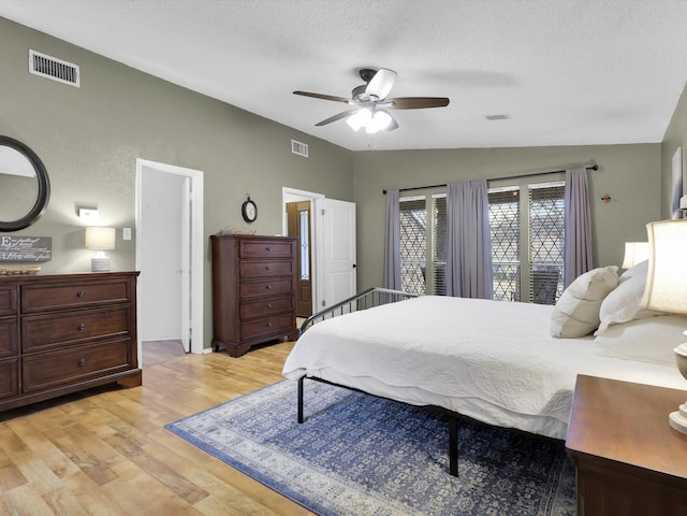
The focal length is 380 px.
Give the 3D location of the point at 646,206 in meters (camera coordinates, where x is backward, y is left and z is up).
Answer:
(-4.35, -3.44, 0.58)

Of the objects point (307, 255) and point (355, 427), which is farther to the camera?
point (307, 255)

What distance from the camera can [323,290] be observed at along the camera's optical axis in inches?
231

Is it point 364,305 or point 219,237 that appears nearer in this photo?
point 219,237

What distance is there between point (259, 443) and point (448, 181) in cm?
450

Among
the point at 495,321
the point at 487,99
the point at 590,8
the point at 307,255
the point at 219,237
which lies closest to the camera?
the point at 590,8

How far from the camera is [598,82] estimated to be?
2.85 m

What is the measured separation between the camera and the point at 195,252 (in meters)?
4.24

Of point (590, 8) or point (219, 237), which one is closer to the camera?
point (590, 8)

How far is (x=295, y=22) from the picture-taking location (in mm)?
2533

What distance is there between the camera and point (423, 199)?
587 cm

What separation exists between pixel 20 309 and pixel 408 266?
4688mm

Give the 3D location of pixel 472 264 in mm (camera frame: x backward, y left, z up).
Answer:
(-5266, -1776, -96)

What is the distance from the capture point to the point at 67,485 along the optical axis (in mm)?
1861

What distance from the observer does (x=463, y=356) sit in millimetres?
1871

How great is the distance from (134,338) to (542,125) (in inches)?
177

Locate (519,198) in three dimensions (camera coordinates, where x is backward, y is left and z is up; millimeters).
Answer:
(-5113, -2340, 794)

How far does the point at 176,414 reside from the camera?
268cm

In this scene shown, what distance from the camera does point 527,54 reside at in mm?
2551

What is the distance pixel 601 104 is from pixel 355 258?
398 cm

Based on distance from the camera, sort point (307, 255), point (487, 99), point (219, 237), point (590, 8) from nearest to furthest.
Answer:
point (590, 8), point (487, 99), point (219, 237), point (307, 255)

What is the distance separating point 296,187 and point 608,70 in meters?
3.72

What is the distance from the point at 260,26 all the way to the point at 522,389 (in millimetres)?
2743
